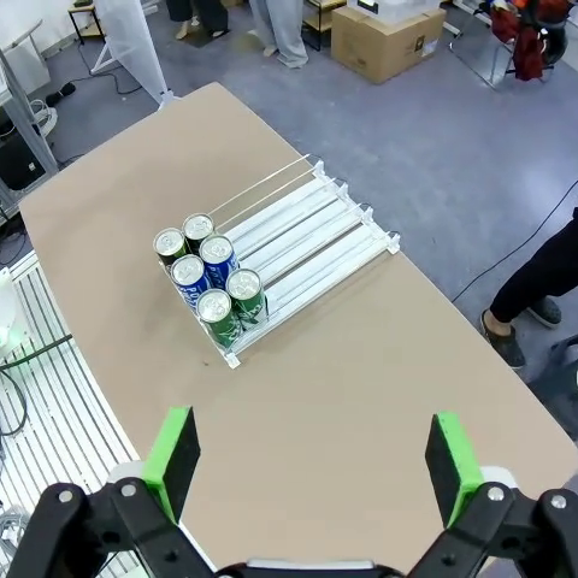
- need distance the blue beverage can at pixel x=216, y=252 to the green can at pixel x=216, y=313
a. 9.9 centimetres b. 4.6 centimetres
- a
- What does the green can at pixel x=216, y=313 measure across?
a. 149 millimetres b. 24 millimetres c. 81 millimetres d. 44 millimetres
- d
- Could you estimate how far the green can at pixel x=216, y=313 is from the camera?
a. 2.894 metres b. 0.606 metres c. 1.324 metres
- b
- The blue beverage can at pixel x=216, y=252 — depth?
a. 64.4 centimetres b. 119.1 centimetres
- a
